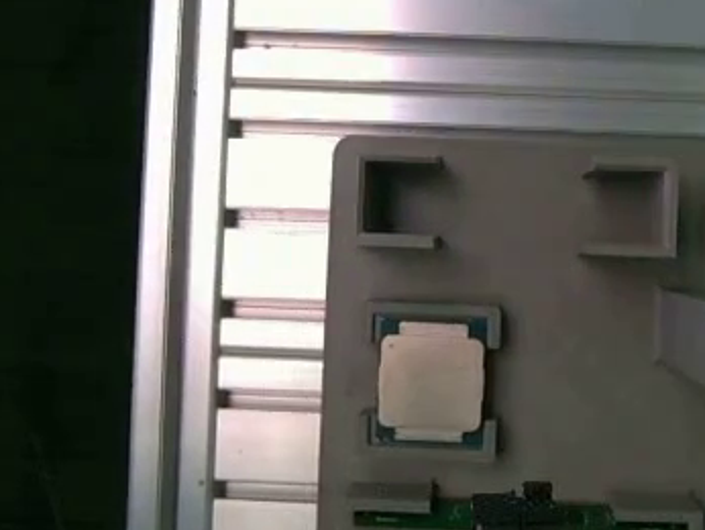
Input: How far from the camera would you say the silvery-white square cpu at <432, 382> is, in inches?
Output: 13.2 in
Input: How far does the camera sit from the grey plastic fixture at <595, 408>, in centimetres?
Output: 34.1 cm
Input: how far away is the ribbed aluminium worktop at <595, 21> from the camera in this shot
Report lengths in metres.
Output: 0.342 m
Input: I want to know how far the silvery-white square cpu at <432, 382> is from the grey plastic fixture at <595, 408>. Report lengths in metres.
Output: 0.072 m
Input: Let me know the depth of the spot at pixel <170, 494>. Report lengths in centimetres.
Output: 37.9 cm
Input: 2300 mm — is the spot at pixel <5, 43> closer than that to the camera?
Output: yes
